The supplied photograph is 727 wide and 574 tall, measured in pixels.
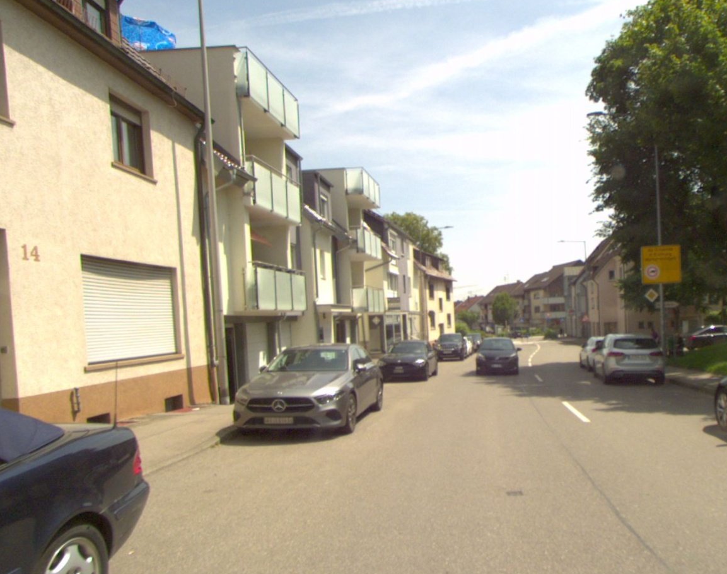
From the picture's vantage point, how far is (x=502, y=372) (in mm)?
22070

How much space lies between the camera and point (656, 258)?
70.2ft

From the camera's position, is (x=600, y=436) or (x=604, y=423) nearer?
(x=600, y=436)

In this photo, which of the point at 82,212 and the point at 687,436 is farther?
the point at 82,212

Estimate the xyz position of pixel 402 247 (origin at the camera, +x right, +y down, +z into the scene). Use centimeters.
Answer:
(314, -267, 4092)

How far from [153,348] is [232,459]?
4.86 meters

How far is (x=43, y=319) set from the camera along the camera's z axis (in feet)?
31.4

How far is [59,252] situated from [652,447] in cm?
963

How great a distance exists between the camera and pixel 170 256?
515 inches

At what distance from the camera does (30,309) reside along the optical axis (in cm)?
936

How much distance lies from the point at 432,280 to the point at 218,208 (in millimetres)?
37354

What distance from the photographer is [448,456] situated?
768 centimetres

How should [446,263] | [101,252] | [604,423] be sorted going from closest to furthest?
[604,423]
[101,252]
[446,263]

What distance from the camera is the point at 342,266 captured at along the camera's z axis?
91.5 ft

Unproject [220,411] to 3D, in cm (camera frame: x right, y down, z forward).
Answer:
(-298, 277, 1317)

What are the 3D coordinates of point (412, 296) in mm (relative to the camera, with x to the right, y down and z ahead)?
(3963, 771, 42390)

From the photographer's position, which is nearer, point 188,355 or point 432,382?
point 188,355

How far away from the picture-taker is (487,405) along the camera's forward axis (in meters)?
13.5

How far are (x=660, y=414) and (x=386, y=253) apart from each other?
2496 cm

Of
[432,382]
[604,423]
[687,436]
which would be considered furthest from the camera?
[432,382]

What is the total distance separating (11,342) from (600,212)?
82.5ft

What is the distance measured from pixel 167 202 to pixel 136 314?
101 inches

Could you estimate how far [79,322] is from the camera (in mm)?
10294
